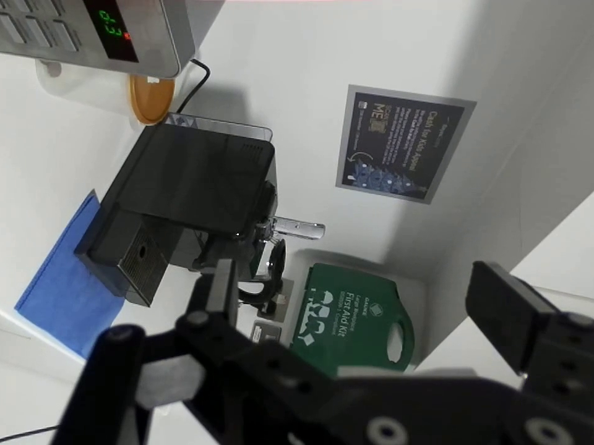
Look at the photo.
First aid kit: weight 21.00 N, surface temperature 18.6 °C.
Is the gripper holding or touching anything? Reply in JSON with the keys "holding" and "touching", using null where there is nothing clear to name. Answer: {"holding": null, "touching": null}
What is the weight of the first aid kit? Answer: 21.00 N
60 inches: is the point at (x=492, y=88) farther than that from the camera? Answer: no
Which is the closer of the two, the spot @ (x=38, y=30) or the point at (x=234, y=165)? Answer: the spot @ (x=38, y=30)
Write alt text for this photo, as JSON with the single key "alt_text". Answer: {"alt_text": "Tilted robot camera view of a black machine beside a green first aid kit and a dark printed notice on a white surface"}
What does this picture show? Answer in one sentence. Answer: A view past dark gripper parts shows a white surface with a black machine, a green first aid kit, a dark printed card, a blue item and part of a grey device with a lit display.
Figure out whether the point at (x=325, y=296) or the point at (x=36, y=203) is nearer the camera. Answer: the point at (x=36, y=203)
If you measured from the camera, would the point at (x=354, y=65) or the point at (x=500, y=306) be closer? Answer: the point at (x=500, y=306)
